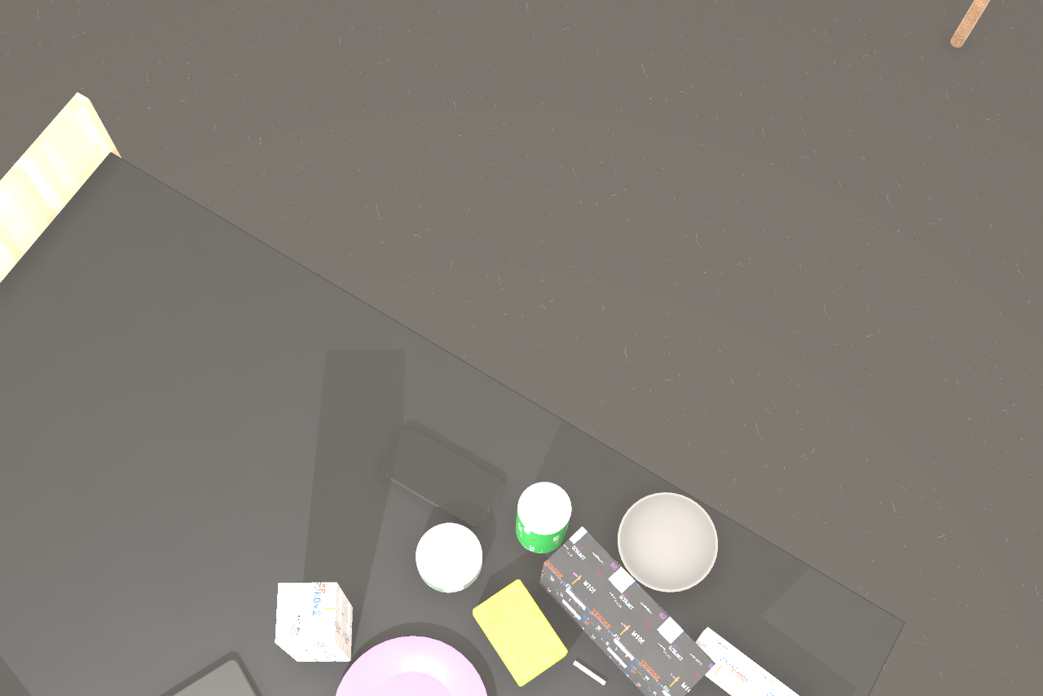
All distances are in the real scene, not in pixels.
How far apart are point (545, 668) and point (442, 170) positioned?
130.7cm

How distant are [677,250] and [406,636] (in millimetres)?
1214

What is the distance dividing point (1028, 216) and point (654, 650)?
1.582 m

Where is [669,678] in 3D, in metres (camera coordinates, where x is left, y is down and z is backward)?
(-0.170, 0.379, -1.437)

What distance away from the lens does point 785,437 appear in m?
2.410

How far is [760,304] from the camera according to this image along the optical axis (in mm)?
2506

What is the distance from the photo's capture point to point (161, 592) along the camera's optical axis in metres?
1.598

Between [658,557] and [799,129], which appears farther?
[799,129]

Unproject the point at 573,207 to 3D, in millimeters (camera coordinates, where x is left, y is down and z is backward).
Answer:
(-106, -289, -2572)

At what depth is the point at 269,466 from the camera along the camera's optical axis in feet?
5.448

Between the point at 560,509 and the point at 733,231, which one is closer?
the point at 560,509

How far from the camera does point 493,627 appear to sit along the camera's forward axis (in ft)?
5.104

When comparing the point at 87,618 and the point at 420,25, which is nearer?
the point at 87,618

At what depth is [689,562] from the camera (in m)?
1.624

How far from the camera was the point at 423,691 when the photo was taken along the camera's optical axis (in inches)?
61.42

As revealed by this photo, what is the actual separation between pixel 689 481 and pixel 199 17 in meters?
1.443

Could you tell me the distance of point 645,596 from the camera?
4.821ft
